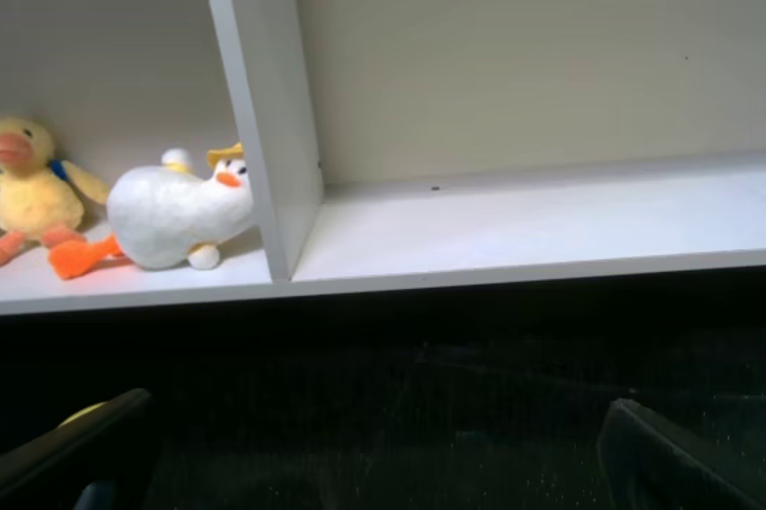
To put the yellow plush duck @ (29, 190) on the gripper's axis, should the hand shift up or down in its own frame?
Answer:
In the gripper frame, pointing straight at the yellow plush duck @ (29, 190) requires the gripper to move down.
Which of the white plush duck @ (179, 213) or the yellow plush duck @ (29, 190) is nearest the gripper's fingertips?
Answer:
Among the white plush duck @ (179, 213) and the yellow plush duck @ (29, 190), the end effector's fingertips are closer to the white plush duck.
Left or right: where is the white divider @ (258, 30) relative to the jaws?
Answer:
Relative to the gripper, the white divider @ (258, 30) is on the left.
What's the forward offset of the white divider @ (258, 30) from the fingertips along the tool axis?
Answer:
Moving straight along its axis, the tool tip reaches the level of the white divider @ (258, 30) after 24.8 centimeters.
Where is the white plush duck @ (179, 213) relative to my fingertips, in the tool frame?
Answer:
In the end effector's own frame, reaching the white plush duck @ (179, 213) takes a move of 14.5 centimeters left, 5.1 centimeters down and 22.4 centimeters forward.
